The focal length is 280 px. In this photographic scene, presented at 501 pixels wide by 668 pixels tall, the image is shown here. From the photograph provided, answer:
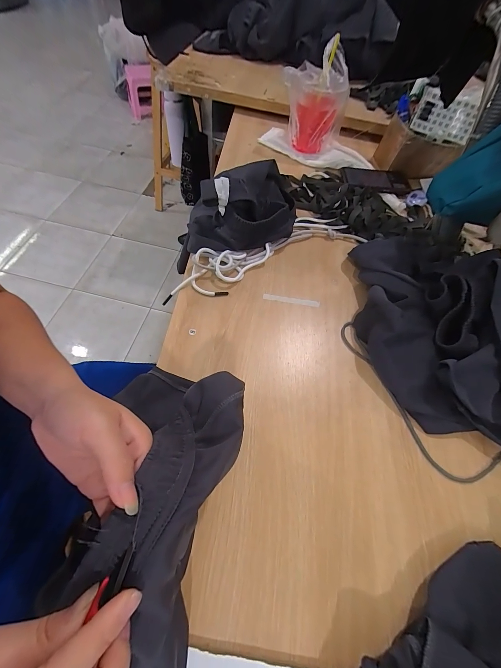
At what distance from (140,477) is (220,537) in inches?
7.00

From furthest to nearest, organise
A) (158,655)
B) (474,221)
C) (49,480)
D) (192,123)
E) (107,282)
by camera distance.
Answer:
1. (107,282)
2. (192,123)
3. (474,221)
4. (49,480)
5. (158,655)

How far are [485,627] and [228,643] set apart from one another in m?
0.244

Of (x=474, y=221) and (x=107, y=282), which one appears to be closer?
(x=474, y=221)

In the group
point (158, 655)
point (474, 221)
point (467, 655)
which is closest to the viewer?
point (158, 655)

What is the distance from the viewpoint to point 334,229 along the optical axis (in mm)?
575

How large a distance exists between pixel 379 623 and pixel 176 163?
1.402m

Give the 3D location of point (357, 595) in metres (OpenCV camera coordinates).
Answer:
(0.110, 0.270, 0.295)

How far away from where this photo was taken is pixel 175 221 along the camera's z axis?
5.380 ft

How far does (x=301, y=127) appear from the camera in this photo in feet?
2.210

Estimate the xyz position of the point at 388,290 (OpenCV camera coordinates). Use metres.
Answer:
(0.214, -0.070, 0.441)

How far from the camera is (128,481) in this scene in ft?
0.578

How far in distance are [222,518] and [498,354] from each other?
1.346 feet

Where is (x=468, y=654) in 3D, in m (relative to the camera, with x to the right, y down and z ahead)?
(0.187, 0.276, 0.249)

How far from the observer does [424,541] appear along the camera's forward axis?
12.84 inches

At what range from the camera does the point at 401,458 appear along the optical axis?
0.371 meters

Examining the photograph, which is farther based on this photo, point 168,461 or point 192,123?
point 192,123

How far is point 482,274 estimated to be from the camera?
0.406m

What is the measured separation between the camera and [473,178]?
0.392m

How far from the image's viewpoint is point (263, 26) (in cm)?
92.0

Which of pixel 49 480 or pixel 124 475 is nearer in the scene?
pixel 124 475

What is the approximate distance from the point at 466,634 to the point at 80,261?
68.66 inches

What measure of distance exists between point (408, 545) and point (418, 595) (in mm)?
41
